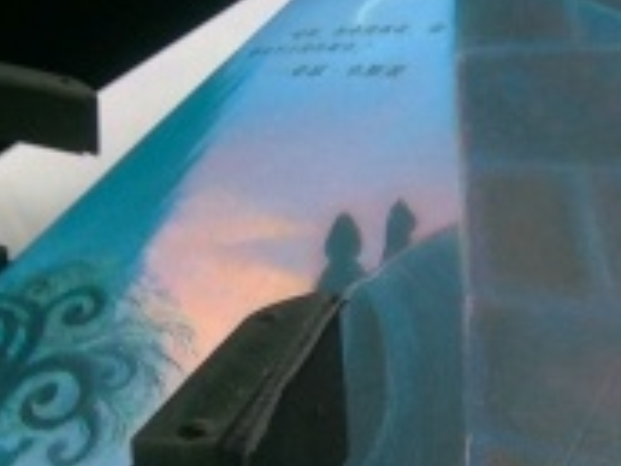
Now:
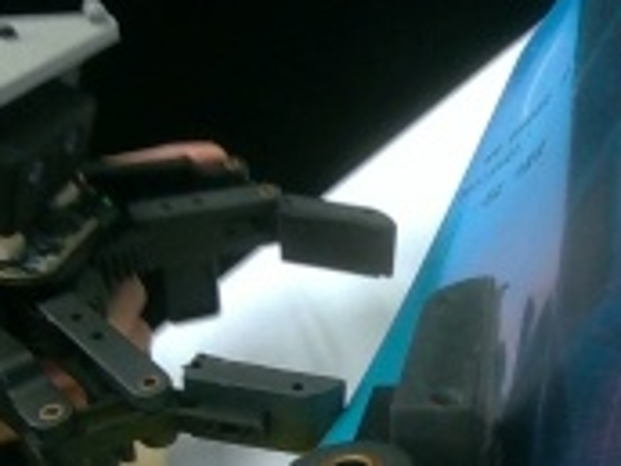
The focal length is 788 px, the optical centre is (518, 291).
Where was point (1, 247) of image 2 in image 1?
out of view
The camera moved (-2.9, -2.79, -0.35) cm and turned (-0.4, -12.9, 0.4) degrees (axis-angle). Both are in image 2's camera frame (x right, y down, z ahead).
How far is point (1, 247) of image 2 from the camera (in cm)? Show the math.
Match in image 1: out of view, so can't triangulate
Estimated depth ≈ 20.7 cm
